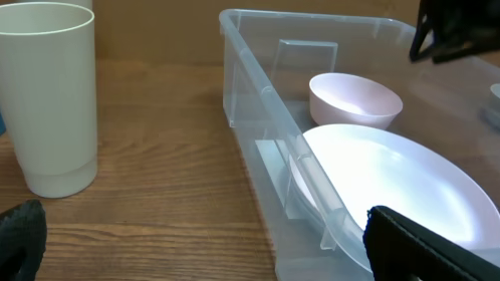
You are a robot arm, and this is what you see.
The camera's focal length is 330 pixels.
<question>camera to the white cup at pixel <33, 35> distance pls</question>
<answer>22.2 cm</answer>
<question>Is the white cup at pixel <33, 35> positioned to the left or right of the gripper in this frame?</question>
<answer>left</answer>
<question>If the gripper were to line up with the pale plate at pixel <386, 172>, would it shift left or right?</question>
<answer>right</answer>
<question>What direction, left or right, puts the gripper in line with the container at pixel <285, 46>?</question>
<answer>right</answer>
<question>How far should the fingers shift up or down, in the wrist frame, to be in line with the white cup at pixel <33, 35>?</question>
<answer>1.5 cm up</answer>
